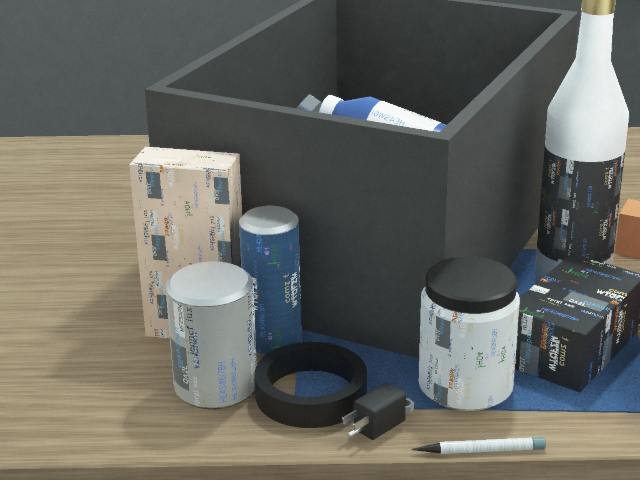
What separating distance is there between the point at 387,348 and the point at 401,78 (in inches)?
16.94

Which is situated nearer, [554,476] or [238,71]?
[554,476]

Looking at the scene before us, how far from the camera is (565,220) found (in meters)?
1.15

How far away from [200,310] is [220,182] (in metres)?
0.13

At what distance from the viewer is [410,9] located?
54.25 inches

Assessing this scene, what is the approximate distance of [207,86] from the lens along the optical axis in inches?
46.53

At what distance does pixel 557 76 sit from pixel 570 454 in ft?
1.54

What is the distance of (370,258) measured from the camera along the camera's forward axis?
3.521 feet

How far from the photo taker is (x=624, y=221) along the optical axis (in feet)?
4.12

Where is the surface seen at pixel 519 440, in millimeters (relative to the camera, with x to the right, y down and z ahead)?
(163, 163, 971)

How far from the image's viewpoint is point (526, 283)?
1.22 m

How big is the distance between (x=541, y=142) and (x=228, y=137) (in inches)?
14.49

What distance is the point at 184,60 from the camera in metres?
4.52

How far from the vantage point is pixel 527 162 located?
1.23 metres

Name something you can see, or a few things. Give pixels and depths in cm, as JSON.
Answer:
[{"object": "pen", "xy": [485, 445], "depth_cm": 96.9}]

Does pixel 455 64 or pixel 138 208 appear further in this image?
pixel 455 64

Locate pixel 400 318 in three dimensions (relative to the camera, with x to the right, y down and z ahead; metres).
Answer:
(0.073, 0.072, 1.087)

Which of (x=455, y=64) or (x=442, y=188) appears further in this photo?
(x=455, y=64)
